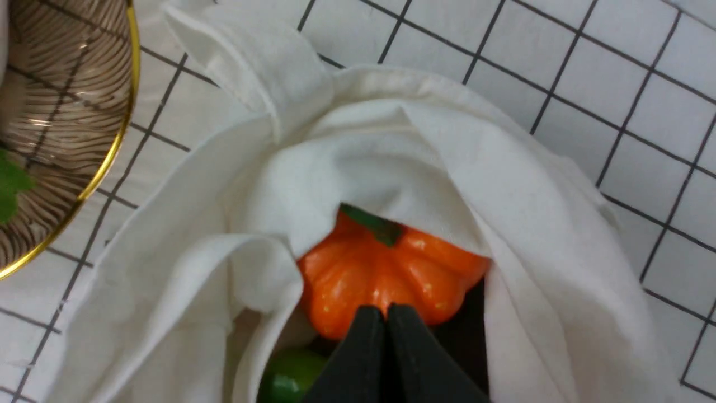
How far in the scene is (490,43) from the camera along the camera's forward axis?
28.9 cm

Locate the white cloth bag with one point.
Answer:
(392, 146)

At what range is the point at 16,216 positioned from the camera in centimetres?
24.5

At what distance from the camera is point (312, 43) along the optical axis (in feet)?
0.898

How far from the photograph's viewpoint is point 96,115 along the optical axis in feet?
0.836

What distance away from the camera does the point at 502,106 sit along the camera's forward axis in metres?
0.289

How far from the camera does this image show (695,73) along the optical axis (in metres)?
0.306

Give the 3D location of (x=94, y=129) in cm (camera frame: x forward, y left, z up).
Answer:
(25.4, 13.1, 3.8)

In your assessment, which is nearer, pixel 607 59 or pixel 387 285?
pixel 387 285

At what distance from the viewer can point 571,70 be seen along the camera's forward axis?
0.970 ft

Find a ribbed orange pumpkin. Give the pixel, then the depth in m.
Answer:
(385, 274), 0.199 m

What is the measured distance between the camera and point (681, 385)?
0.306 m

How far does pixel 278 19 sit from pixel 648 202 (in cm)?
23.8

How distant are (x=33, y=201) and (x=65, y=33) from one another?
0.084 meters

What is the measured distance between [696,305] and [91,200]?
35.1 cm

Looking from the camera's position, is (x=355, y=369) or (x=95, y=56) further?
(x=95, y=56)

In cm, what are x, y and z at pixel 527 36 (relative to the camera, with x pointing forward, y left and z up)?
(29.2, -9.7, 9.7)
